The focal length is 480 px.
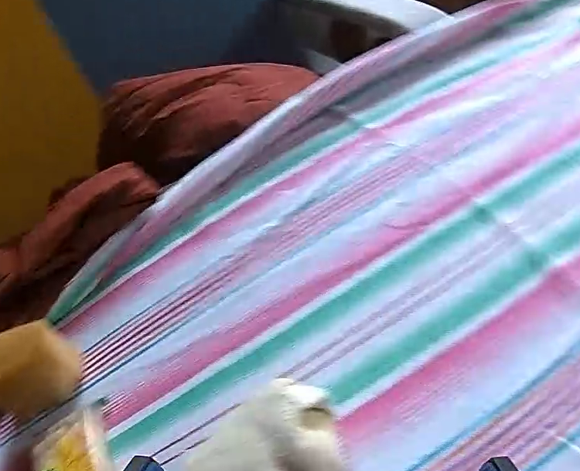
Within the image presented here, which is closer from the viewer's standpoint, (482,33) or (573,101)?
(573,101)

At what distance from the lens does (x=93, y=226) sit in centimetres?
33.7

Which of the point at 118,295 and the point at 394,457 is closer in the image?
the point at 394,457

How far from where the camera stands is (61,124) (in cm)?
82.9

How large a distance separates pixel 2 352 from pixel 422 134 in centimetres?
30.2

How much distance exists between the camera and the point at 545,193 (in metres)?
0.242

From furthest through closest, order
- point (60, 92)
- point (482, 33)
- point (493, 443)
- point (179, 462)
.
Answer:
point (60, 92), point (482, 33), point (179, 462), point (493, 443)

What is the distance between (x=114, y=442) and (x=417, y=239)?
0.657 feet

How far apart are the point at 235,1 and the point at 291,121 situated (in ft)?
2.069

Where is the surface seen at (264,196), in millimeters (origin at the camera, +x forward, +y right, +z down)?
(330, -18, -27)

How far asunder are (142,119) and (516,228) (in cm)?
44.3

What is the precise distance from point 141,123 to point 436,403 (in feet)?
1.544

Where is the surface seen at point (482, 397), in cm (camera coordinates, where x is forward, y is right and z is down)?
(17.8, 8.0, 6.5)

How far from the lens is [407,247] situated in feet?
0.821

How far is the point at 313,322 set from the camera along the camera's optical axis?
239 mm

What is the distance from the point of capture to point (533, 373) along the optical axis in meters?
0.177

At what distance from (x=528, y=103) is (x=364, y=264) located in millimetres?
179

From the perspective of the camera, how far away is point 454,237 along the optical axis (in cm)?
24.5

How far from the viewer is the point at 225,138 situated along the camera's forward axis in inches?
18.74

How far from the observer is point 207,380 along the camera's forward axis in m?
0.238

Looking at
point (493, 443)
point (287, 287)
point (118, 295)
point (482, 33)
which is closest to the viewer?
point (493, 443)

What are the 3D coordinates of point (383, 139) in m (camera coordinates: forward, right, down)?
(0.326, 0.064, -0.068)

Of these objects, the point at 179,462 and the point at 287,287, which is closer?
the point at 179,462
